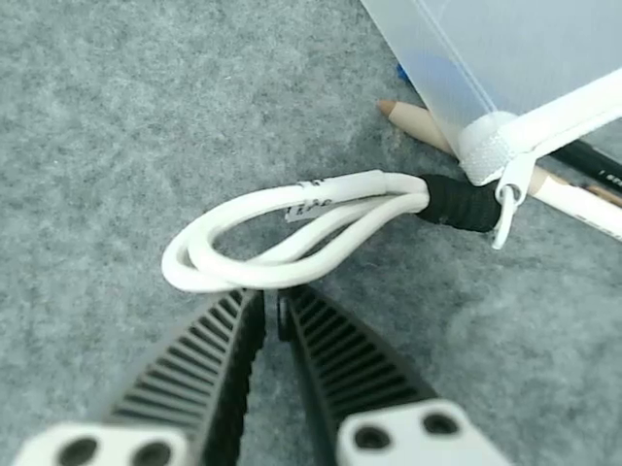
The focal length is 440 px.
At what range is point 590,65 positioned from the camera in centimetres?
16.6

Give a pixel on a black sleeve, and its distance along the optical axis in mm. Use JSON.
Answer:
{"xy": [462, 203], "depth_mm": 139}

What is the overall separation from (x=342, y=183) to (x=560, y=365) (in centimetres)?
9.3

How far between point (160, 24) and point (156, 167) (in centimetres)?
5.5

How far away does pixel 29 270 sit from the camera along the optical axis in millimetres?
140

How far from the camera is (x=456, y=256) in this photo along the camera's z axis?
0.148 m

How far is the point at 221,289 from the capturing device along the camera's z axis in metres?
0.116

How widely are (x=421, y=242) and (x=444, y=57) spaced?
0.228ft

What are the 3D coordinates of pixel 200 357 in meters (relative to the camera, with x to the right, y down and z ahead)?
(-0.024, 0.026, 0.095)

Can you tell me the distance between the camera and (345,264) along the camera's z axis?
14.5 cm

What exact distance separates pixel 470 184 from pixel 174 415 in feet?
0.364

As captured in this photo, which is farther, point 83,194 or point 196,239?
point 83,194

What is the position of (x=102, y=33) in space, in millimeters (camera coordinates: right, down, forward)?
(-75, -74, 158)

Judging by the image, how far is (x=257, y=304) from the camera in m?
0.118

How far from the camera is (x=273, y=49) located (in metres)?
0.161

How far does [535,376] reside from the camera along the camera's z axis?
0.463ft

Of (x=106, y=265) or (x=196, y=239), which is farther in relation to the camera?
(x=106, y=265)
